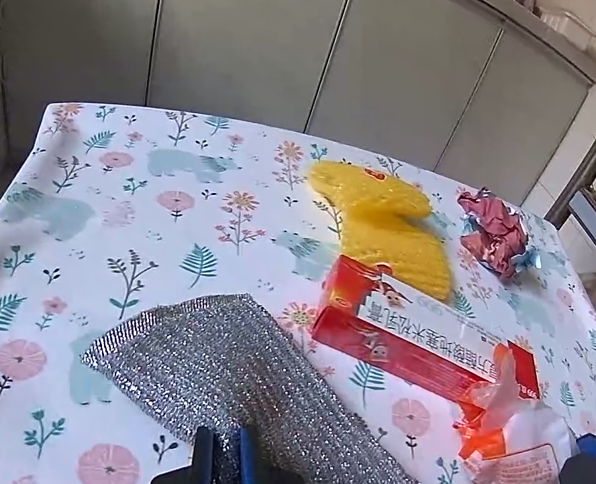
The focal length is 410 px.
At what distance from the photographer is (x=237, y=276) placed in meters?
0.215

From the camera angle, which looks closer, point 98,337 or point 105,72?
point 98,337

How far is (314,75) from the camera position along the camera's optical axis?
0.951 m

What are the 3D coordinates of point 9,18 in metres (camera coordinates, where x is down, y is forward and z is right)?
(-0.578, 0.693, -0.616)

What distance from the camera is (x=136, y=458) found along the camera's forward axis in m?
0.126

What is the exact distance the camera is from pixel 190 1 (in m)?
0.790

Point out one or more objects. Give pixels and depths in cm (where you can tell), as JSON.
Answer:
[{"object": "flowered tablecloth", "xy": [70, 255], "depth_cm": 18.9}, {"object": "silver mesh cloth", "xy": [231, 377]}]

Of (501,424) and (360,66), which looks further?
(360,66)

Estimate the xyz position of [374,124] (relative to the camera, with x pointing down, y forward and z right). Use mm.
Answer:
(-316, 1058, 207)

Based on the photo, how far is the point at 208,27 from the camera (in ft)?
2.747

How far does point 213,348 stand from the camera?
14.5 centimetres

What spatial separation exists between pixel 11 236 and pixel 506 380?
0.860ft

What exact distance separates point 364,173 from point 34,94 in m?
0.942

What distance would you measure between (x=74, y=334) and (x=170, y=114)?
8.29 inches

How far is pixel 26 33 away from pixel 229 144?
2.699ft

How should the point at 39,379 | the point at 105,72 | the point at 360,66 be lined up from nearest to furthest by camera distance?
the point at 39,379 < the point at 105,72 < the point at 360,66

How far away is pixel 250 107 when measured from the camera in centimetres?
99.0

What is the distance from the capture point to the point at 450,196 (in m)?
0.372
